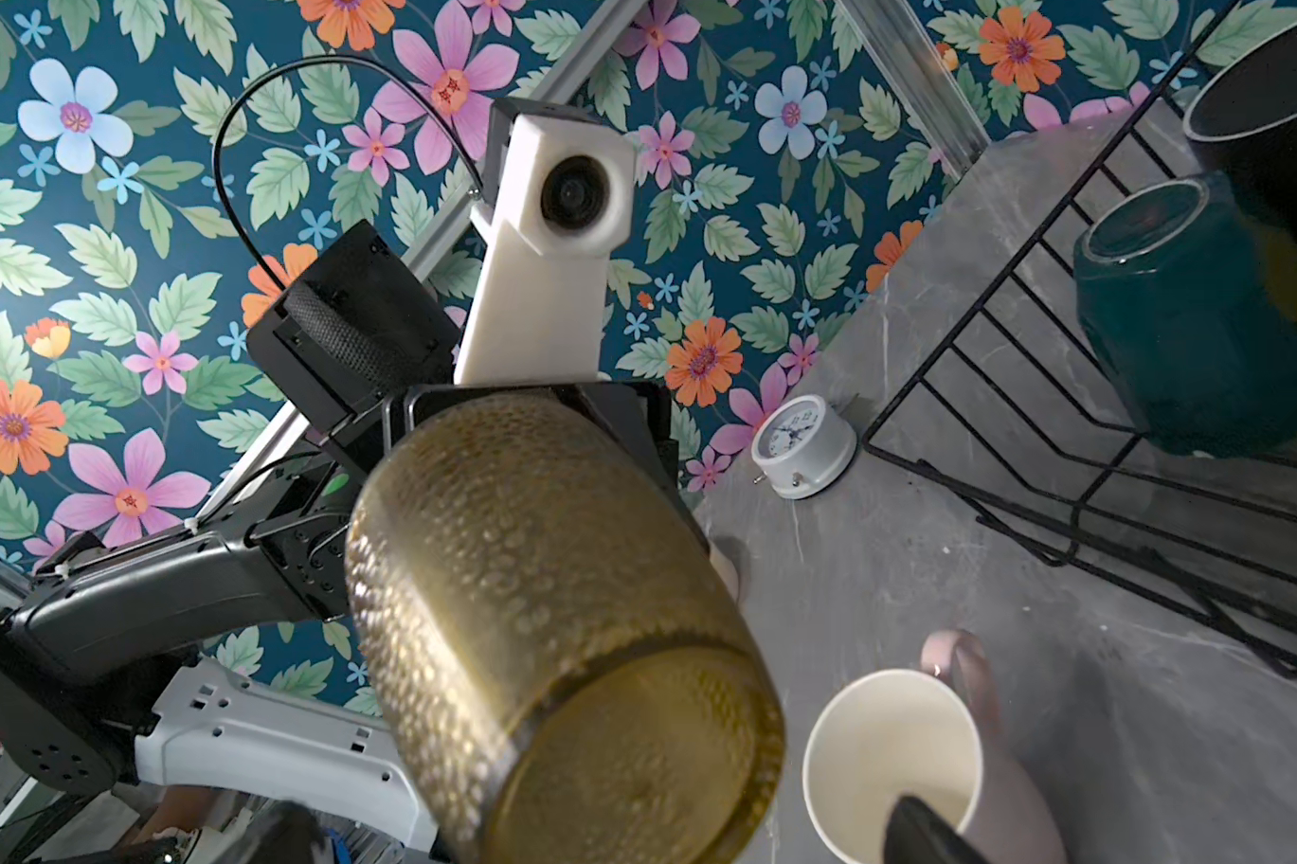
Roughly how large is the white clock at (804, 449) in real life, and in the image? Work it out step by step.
True size ≈ 8.8 cm
Endpoints: (770, 416), (834, 479)
Size in the image = sqrt((834 - 770)^2 + (479 - 416)^2) = 90 px
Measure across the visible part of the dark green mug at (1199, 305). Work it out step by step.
True size ≈ 12.7 cm
Endpoints: (1138, 192), (1275, 445)
Size in the image = sqrt((1275 - 1138)^2 + (445 - 192)^2) = 288 px
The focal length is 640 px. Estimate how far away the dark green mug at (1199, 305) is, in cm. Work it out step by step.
Depth = focal length * true size / size in the image = 640 * 12.7 / 288 = 28.2 cm
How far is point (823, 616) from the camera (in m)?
0.484
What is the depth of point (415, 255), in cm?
63.9
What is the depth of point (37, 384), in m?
0.621
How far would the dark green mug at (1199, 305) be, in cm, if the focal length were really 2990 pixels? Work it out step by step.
Depth = focal length * true size / size in the image = 2990 * 12.7 / 288 = 131.9 cm
